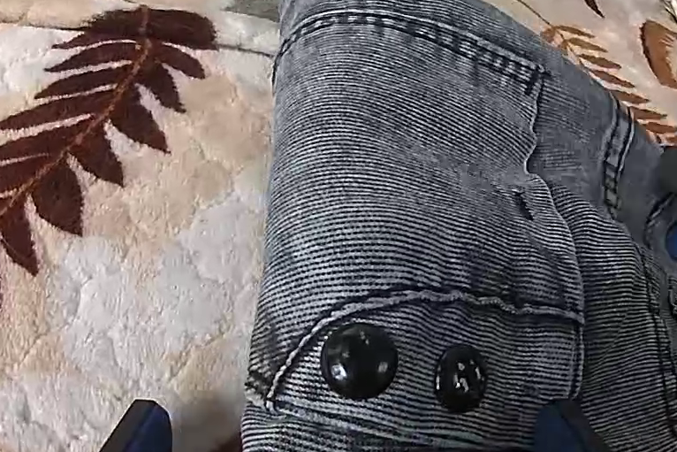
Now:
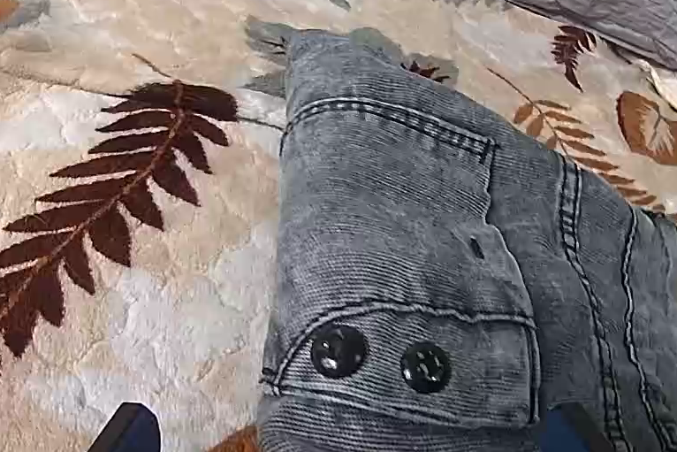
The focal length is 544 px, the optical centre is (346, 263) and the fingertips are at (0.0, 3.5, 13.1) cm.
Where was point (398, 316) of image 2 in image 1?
[434, 309]
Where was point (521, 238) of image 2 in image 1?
[569, 193]
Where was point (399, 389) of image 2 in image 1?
[432, 410]
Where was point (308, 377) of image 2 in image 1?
[317, 394]
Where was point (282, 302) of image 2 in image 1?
[277, 283]
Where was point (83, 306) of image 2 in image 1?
[24, 291]
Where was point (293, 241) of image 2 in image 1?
[292, 197]
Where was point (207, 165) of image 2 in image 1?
[178, 102]
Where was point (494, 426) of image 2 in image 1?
[525, 448]
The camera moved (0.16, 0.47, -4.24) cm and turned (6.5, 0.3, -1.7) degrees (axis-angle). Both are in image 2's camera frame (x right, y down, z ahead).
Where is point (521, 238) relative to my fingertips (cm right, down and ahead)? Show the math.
Same point in image 1: (569, 193)
Lens distortion: too large to triangulate
Estimated depth: about 19.5 cm
Right of the camera: about 6.5 cm
Down from the camera: about -0.9 cm
Offset = (right, down, depth) - fingertips = (6.5, -0.9, 19.5) - (0.0, 3.5, 13.1) = (6.5, -4.4, 6.4) cm
If I closed now, would that point be between the fingertips? no
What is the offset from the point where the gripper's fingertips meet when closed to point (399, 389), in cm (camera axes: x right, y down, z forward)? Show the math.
Same point in image 1: (432, 410)
Lens distortion: small
With the camera's turn undone = (432, 410) rotated by (-6.5, -0.3, 1.7) degrees = (427, 481)
Shift in y = 481 - 389 = 92 px
Pixels from centre = 481 - 263 = 218 px
Depth = (focal length * move down - pixels from centre * move ahead) / shift = (544 * 0.47 - 218 * (-4.24)) / 92 = (255.68 - (-924.32)) / 92 = 1180 / 92 = 12.8 cm
Right of the camera = (x - centre x) * depth / focal length = (399 - 346) * 12.8 / 544 = 1.2 cm
Down from the camera = (y - centre y) * depth / focal length = (389 - 263) * 12.8 / 544 = 3.0 cm
Offset = (right, down, depth) - fingertips = (1.2, 3.0, 12.8) - (0.0, 3.5, 13.1) = (1.2, -0.5, -0.3) cm
If I closed now, would that point be between the fingertips? yes
